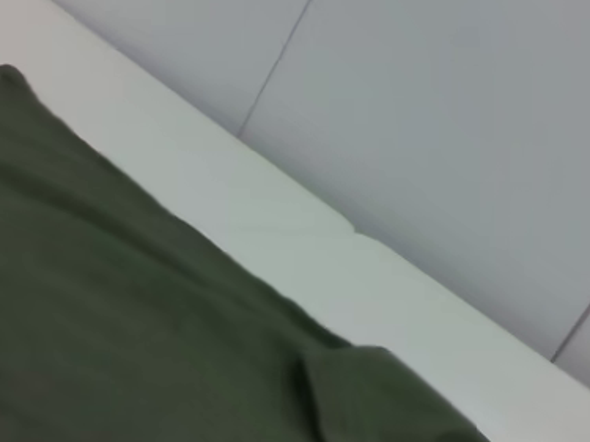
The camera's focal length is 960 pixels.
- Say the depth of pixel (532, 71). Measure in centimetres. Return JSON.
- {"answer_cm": 87.2}
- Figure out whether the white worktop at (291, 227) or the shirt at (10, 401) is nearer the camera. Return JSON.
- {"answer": "shirt"}
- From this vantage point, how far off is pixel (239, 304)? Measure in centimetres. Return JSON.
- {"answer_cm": 53.5}
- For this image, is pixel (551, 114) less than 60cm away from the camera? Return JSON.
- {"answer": false}
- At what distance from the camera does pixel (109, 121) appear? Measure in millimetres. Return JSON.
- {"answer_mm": 780}
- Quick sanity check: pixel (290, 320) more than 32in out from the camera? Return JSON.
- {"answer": false}
